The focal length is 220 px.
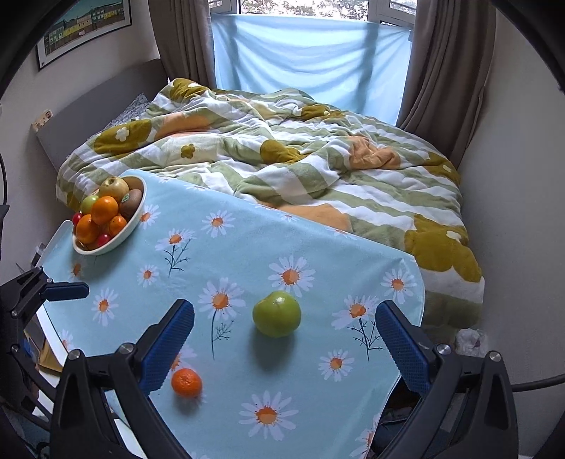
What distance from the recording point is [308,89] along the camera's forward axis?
3.860 feet

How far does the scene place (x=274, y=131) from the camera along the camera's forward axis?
34.21 inches

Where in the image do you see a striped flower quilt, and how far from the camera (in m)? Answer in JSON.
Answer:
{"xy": [283, 166], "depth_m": 0.594}

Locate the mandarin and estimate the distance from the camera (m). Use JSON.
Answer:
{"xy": [186, 382], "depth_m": 0.179}

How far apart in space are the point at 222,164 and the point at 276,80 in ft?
3.244

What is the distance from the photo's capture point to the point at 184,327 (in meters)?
0.099

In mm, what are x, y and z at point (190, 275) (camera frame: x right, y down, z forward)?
(-131, 48, 284)

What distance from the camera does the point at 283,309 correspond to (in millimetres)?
212

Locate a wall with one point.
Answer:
(512, 212)

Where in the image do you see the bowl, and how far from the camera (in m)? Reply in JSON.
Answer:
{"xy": [117, 233], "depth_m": 0.294}

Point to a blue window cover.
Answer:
(311, 60)

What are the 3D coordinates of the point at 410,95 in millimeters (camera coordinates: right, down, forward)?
(708, -813, 847)

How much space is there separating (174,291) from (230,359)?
12.1cm

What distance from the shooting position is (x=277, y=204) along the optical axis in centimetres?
58.2

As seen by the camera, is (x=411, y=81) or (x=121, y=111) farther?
(x=121, y=111)

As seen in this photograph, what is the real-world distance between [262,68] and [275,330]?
5.242 ft

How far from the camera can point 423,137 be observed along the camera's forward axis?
96.9 cm

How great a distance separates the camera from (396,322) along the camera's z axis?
8.5cm

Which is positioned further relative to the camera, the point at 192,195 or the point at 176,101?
the point at 176,101

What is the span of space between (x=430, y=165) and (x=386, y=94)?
25.66 inches

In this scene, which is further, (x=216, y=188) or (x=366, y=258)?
(x=216, y=188)

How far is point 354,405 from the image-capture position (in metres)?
0.187

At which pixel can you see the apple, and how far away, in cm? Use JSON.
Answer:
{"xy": [276, 313], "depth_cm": 21.0}
